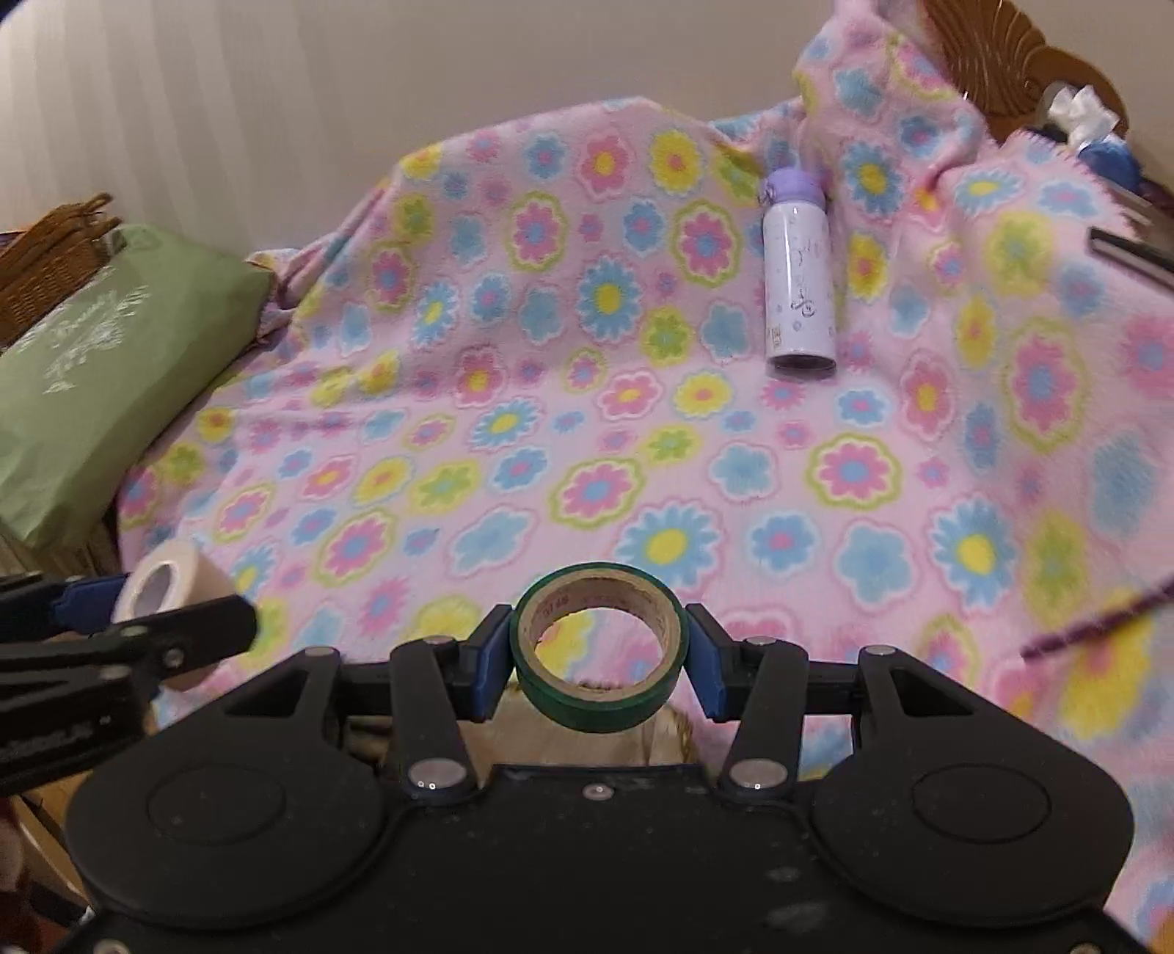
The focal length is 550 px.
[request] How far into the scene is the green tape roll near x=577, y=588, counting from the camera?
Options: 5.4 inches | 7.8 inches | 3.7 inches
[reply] 5.4 inches
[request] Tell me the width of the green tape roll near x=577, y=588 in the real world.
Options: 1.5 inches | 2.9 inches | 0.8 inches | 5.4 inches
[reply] 1.5 inches
